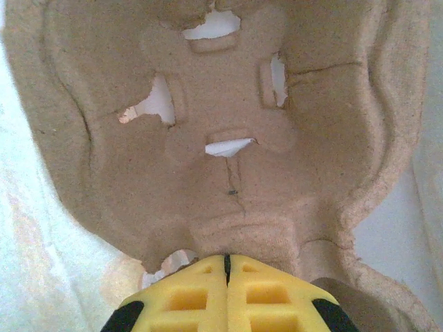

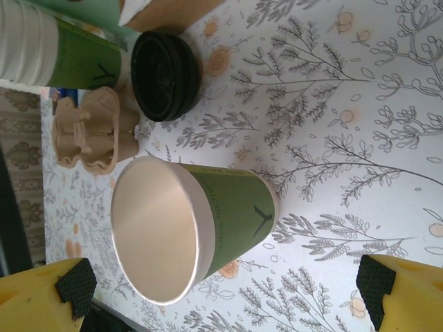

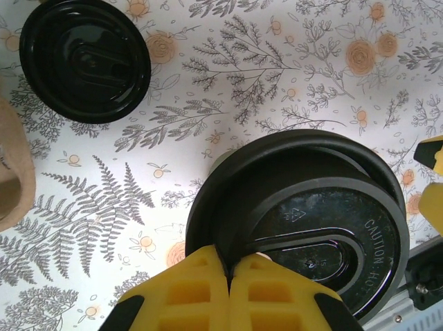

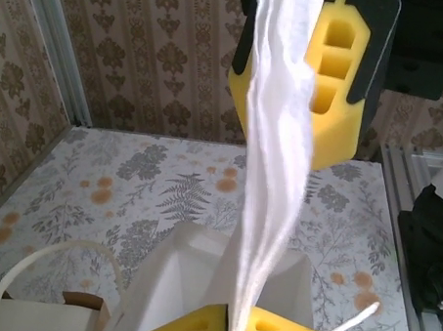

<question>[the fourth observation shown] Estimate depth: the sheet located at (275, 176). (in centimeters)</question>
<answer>7cm</answer>
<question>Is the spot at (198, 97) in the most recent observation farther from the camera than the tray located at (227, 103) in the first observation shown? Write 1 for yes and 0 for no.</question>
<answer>1</answer>
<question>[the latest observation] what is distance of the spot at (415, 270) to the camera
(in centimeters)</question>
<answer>57cm</answer>
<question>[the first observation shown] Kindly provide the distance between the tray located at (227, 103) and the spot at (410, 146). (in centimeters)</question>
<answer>7cm</answer>
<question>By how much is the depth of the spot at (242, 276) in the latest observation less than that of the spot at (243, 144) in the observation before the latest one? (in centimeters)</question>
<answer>21cm</answer>
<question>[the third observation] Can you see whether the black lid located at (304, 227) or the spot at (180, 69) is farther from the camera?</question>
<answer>The spot at (180, 69)</answer>
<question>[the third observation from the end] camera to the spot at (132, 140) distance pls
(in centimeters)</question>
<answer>35cm</answer>
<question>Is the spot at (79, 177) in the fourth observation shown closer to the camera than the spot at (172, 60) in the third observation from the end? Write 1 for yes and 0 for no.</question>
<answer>0</answer>
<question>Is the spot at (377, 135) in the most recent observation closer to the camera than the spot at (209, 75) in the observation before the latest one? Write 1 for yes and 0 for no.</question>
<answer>0</answer>
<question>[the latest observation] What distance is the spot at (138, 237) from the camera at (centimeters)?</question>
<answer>64cm</answer>
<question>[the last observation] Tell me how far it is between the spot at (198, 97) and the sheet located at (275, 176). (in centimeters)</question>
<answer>83cm</answer>
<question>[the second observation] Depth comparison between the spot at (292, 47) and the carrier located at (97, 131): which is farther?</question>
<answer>The carrier located at (97, 131)</answer>
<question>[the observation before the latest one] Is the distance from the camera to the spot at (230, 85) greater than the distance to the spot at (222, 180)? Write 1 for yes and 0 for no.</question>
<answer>1</answer>
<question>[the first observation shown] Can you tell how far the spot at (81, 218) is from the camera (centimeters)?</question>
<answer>9cm</answer>
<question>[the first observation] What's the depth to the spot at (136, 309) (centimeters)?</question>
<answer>6cm</answer>
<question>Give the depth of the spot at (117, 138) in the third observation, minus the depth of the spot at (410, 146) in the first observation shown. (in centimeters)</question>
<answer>16cm</answer>
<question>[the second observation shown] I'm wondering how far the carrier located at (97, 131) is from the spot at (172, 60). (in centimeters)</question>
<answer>19cm</answer>
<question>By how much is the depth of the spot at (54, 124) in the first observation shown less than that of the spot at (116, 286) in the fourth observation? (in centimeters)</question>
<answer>48cm</answer>
